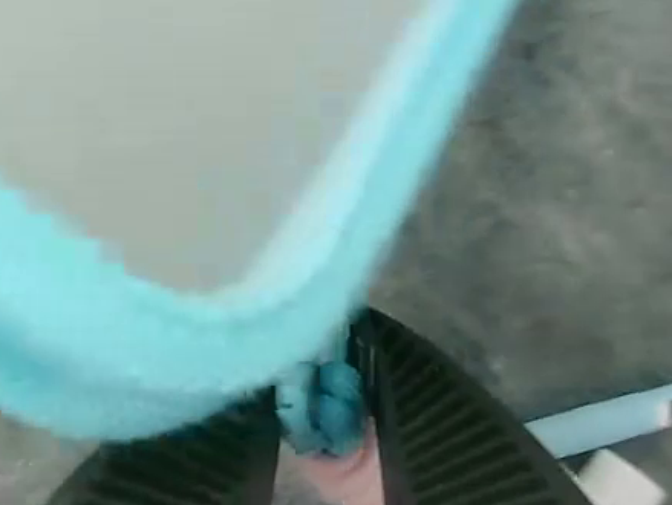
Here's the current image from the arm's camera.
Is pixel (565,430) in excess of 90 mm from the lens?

Yep

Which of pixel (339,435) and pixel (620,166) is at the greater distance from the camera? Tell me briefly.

Farther: pixel (620,166)

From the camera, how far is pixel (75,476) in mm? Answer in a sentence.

It's 90 mm away.

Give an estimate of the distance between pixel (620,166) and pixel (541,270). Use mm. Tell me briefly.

About 44 mm apart.

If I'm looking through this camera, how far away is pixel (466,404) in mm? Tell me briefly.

104 mm, roughly.

